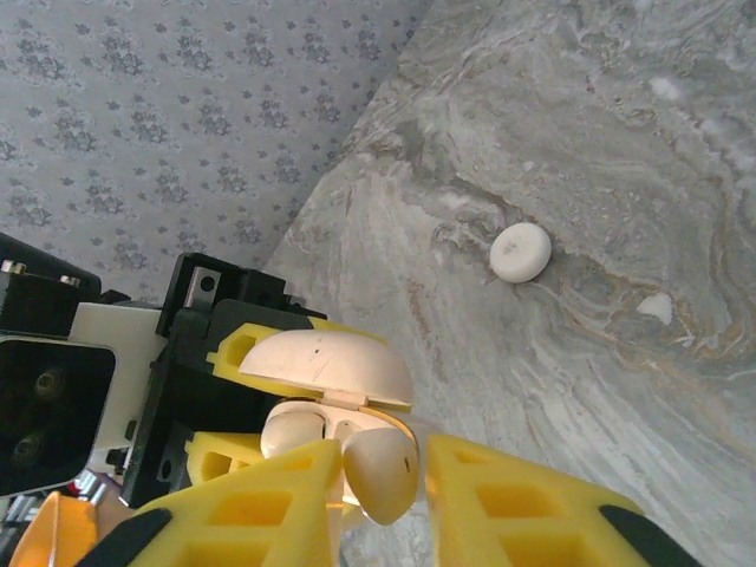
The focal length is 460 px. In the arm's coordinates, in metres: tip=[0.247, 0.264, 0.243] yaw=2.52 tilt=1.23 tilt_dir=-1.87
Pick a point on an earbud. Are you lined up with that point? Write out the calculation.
Earbud: pixel (382, 467)
Spot straight below the gripper: (411, 467)
Gap right in the picture ≈ -0.006 m
Gap up in the picture ≈ 0.001 m
Picture right, in the arm's axes = (cos(yaw), sin(yaw)) = (cos(2.52), sin(2.52)) = (-0.813, 0.582)
Picture up, in the arm's axes = (-sin(yaw), cos(yaw)) = (-0.582, -0.813)
Move = gap right × picture right + gap up × picture up = -0.006 × (-0.813, 0.582) + 0.001 × (-0.582, -0.813) = (0.004, -0.004) m
Target = tip + move = (0.247, 0.264) + (0.004, -0.004) = (0.251, 0.260) m
Length of the move = √(0.004² + (-0.004)²) = 0.006 m
Lined up (within 0.02 m)? 0.006 < 0.02, so yes
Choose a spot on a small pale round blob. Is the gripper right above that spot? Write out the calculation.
Small pale round blob: pixel (521, 251)
Spot straight below the gripper: (411, 467)
Gap right in the picture ≈ -0.032 m, ignoring height (the point only appears right of the landing spot because of the viewpoint)
Gap up in the picture ≈ 0.208 m
Picture right, in the arm's axes = (cos(yaw), sin(yaw)) = (cos(2.52), sin(2.52)) = (-0.813, 0.582)
Picture up, in the arm's axes = (-sin(yaw), cos(yaw)) = (-0.582, -0.813)
Move = gap right × picture right + gap up × picture up = -0.032 × (-0.813, 0.582) + 0.208 × (-0.582, -0.813) = (-0.095, -0.188) m
Target = tip + move = (0.247, 0.264) + (-0.095, -0.188) = (0.152, 0.076) m
Length of the move = √((-0.095)² + (-0.188)²) = 0.211 m
Lined up (within 0.02 m)? 0.211 ≥ 0.02, so no
